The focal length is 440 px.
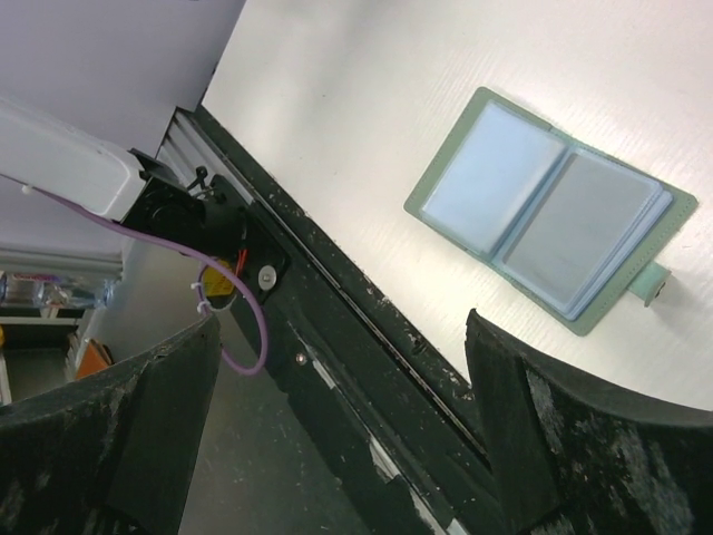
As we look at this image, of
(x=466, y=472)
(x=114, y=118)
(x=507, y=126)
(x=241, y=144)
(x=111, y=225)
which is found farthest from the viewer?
(x=114, y=118)

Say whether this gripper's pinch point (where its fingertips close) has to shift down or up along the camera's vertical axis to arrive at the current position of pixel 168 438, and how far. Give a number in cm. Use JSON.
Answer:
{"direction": "down", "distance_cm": 2.2}

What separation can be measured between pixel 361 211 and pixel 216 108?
330 mm

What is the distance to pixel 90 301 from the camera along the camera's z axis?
788 mm

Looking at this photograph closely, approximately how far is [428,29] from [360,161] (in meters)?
0.13

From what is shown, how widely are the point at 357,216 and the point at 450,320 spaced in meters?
0.14

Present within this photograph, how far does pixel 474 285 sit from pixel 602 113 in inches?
5.67

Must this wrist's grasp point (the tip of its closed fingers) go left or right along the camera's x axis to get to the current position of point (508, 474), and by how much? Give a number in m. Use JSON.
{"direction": "right", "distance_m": 0.043}

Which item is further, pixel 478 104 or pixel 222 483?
pixel 222 483

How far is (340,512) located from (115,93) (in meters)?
0.63

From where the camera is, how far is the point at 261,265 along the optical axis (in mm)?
494

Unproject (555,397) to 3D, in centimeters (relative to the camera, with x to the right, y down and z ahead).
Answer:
(3.7, 2.4, 8.1)

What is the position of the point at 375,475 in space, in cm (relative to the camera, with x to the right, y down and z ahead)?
(1.4, 17.5, 37.1)

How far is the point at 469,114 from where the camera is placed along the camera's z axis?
0.31m

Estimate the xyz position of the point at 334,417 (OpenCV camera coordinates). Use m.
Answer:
(-0.023, 0.138, 0.408)

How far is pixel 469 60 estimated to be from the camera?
13.92 inches

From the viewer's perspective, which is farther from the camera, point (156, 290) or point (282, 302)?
point (156, 290)

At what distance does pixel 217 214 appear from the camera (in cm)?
48.5

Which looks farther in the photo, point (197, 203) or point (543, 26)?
point (197, 203)

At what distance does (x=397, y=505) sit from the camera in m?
0.35

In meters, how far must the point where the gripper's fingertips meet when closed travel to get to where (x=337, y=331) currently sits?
0.27

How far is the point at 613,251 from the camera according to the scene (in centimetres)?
26.7

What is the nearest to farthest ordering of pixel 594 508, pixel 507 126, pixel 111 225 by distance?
pixel 594 508 < pixel 507 126 < pixel 111 225

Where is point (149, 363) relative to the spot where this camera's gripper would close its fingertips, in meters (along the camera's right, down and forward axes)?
(-0.043, 0.002, -0.047)

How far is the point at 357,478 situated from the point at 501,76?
13.93 inches

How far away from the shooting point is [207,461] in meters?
0.53

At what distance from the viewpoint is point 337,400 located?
1.340ft
